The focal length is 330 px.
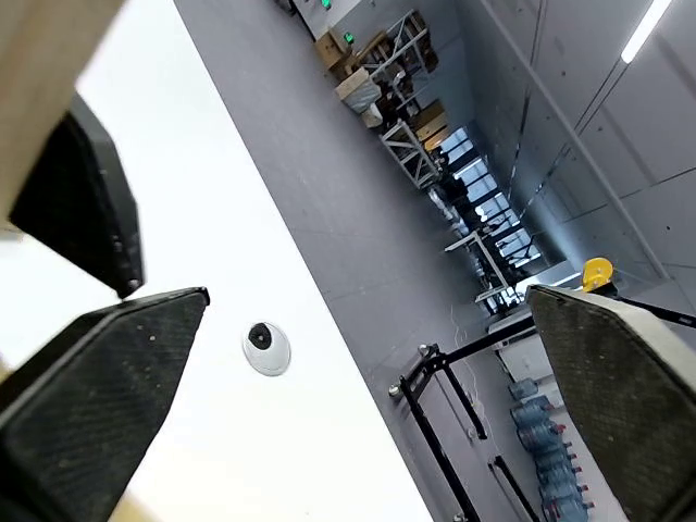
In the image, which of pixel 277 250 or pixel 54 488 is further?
pixel 277 250

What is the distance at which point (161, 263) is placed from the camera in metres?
0.267

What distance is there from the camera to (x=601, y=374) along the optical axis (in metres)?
0.068

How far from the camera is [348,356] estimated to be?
1.378ft

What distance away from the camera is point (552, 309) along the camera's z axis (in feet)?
0.274

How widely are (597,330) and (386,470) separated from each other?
36.0cm

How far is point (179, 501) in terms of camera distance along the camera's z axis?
194 millimetres

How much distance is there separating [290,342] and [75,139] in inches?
10.92

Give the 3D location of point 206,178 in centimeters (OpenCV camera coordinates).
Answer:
(-16.8, -11.2, 36.9)

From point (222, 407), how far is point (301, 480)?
0.092m

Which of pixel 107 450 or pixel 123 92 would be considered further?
pixel 123 92

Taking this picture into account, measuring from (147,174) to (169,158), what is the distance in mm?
43

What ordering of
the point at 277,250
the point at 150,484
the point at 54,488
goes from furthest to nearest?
the point at 277,250, the point at 150,484, the point at 54,488

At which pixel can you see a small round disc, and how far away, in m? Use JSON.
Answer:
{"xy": [266, 348], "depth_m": 0.315}

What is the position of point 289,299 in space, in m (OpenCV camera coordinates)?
(-0.077, 0.023, 0.381)

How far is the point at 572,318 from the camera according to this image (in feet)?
0.250

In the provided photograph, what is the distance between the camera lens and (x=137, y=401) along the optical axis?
7.3 cm

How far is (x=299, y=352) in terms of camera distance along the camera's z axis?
0.347 metres
